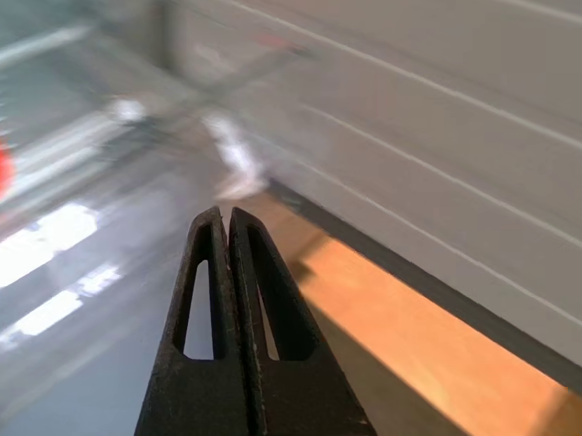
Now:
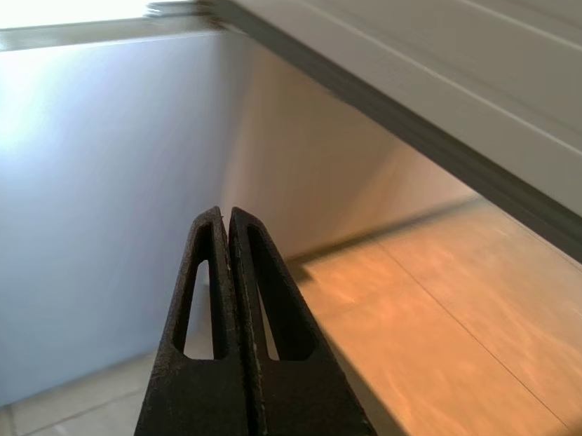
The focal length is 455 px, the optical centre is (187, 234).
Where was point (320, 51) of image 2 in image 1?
[335, 216]
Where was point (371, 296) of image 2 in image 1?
[375, 276]
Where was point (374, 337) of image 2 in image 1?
[389, 319]
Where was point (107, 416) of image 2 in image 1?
out of view
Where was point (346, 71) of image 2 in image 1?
[371, 239]
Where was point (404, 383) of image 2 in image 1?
[428, 360]
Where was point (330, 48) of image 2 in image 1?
[348, 216]
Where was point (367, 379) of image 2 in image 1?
[393, 367]
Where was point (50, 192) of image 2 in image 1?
[53, 353]
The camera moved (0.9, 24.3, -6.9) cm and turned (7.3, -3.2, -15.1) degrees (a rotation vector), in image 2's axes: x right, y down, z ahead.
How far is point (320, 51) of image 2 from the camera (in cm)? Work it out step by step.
Match in image 1: (335, 216)
Lens distortion: small
Corrected for the turn = (335, 216) rotated by (-7.3, 3.2, 15.1) degrees = (357, 317)
Shift in y = 317 - 51 = 266 px
Pixels from centre = 317 - 234 = 83 px
Depth = (focal length * move down - pixels from centre * move ahead) / shift = (455 * 24.3 - 83 * (-6.9)) / 266 = (11056.5 - (-572.7)) / 266 = 11629.2 / 266 = 43.7 cm
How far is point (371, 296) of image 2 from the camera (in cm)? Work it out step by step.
Match in image 1: (375, 276)
Lens distortion: small
Corrected for the turn = (375, 276) rotated by (-7.3, 3.2, 15.1) degrees = (385, 391)
Shift in y = 391 - 296 = 95 px
Pixels from centre = 391 - 234 = 157 px
Depth = (focal length * move down - pixels from centre * move ahead) / shift = (455 * 24.3 - 157 * (-6.9)) / 95 = (11056.5 - (-1083.3)) / 95 = 12139.8 / 95 = 127.8 cm
